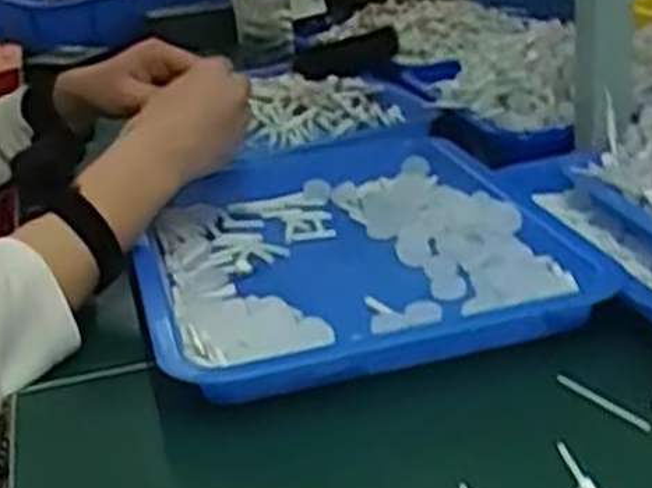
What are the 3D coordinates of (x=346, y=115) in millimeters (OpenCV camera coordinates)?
(20, -125, 1023)

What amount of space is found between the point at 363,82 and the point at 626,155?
1.226ft

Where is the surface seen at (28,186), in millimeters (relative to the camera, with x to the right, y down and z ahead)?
(-265, -52, 936)

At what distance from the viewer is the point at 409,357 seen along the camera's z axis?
1.872ft

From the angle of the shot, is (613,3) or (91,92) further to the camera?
(91,92)

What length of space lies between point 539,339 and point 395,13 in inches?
29.91

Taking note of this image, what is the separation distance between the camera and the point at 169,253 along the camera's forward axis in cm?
74.7

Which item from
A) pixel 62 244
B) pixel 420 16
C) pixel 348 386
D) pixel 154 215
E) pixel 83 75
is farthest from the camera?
pixel 420 16

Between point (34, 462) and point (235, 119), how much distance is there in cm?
28.3

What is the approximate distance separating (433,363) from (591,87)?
12.27 inches

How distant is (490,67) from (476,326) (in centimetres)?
40.4

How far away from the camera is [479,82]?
91.6cm

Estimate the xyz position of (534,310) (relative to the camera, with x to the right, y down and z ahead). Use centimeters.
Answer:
(11.4, 3.6, 57.7)

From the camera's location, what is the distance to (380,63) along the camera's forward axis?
1113 millimetres

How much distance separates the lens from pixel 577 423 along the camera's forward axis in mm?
547

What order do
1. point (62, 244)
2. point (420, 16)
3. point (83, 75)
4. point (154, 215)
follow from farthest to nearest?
point (420, 16) > point (83, 75) > point (154, 215) > point (62, 244)

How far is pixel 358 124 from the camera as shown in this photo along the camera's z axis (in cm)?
102.1

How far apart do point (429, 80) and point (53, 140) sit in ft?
1.18

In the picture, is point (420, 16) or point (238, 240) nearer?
point (238, 240)

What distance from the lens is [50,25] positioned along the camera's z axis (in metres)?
1.45

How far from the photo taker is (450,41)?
3.781 feet

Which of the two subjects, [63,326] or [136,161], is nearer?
[63,326]

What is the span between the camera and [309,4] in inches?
53.60
